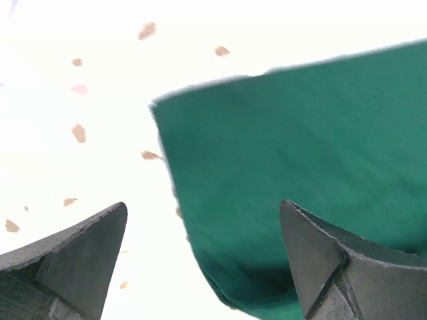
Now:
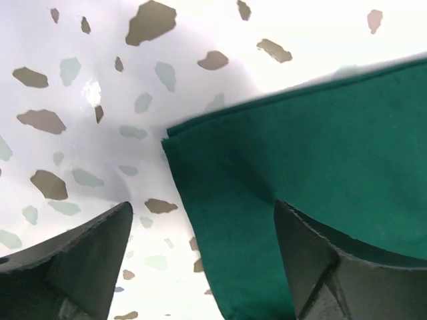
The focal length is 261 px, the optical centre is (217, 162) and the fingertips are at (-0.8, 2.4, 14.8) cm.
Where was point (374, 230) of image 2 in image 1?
[314, 194]
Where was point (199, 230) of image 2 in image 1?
[181, 185]
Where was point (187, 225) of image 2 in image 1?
[169, 175]
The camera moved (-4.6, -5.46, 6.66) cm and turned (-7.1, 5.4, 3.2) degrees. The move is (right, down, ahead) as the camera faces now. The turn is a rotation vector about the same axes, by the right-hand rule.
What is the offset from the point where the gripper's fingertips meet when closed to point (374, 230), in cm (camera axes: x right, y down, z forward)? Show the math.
In image 1: (314, 194)
Lens distortion: small
Corrected for the turn = (314, 194) rotated by (7.1, -5.4, -3.2) degrees = (287, 156)
Parallax in x = 287 - 374 = -87 px
Pixels from centre = 287 - 217 = 70 px
Depth = (focal length · move right - pixels from centre · move ahead) / parallax = (261 · (-4.6) - 70 · 6.66) / (-87) = (-1200.6 - 466.2) / (-87) = -1666.8 / (-87) = 19.2 cm
Right of the camera ≈ 11.7 cm
Down from the camera ≈ 5.1 cm
Offset = (right, down, depth) - fingertips = (11.7, 5.1, 19.2) - (-0.8, 2.4, 14.8) = (12.5, 2.7, 4.4) cm
Between the fingers? no
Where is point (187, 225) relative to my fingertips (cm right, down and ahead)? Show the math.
In image 1: (169, 175)
Lens distortion: small
Corrected for the turn = (169, 175) rotated by (7.1, -5.4, -3.2) degrees = (143, 146)
Parallax in y = 146 - 225 = -79 px
Pixels from centre = 146 - 162 = -16 px
Depth = (focal length · move down - pixels from centre · move ahead) / parallax = (261 · (-5.46) - (-16) · 6.66) / (-79) = (-1425.06 - (-106.56)) / (-79) = -1318.5 / (-79) = 16.7 cm
Right of the camera = (x - centre x) · depth / focal length = (187 - 217) · 16.7 / 261 = -1.9 cm
Down from the camera = (y - centre y) · depth / focal length = (225 - 162) · 16.7 / 261 = 4.0 cm
Offset = (right, down, depth) - fingertips = (-1.9, 4.0, 16.7) - (-0.8, 2.4, 14.8) = (-1.1, 1.6, 1.9) cm
Between the fingers? no
